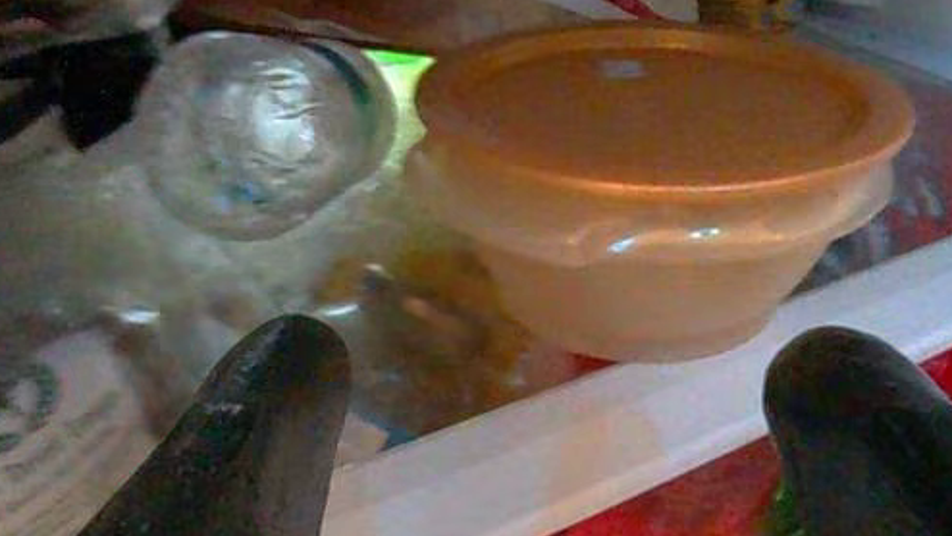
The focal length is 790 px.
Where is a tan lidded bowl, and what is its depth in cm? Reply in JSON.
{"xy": [654, 176], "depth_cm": 15.7}
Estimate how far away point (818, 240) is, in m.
0.169
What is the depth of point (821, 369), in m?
0.092
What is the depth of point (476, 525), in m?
0.157
